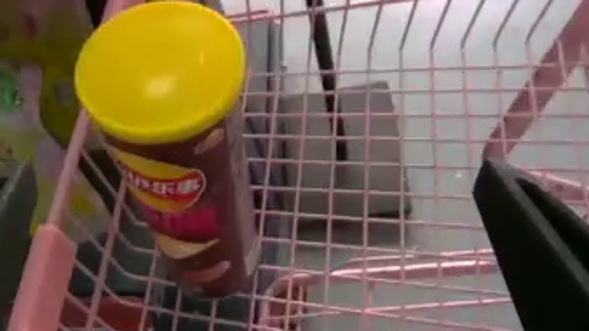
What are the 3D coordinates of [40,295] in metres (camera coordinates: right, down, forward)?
(-0.137, 0.070, 0.292)

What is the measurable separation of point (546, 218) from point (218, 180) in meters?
0.184

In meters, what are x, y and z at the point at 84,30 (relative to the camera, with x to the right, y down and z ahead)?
(-0.185, -0.119, 0.493)

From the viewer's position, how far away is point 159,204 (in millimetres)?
280

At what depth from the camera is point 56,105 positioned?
477mm

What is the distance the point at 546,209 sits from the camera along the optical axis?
112mm

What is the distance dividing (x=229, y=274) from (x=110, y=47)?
180mm

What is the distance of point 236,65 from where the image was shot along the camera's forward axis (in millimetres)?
243

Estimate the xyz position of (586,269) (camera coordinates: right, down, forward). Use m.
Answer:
(0.046, 0.017, 0.100)

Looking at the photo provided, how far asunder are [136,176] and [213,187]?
38mm

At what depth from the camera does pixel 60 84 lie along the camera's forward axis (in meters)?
0.490

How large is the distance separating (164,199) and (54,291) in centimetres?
9.5

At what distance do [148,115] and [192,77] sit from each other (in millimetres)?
25

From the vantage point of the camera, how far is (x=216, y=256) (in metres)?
0.341

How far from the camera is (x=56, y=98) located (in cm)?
48.2

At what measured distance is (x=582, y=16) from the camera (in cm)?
52.5

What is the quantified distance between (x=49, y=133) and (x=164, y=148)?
0.244 meters

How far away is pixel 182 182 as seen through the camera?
0.851 feet
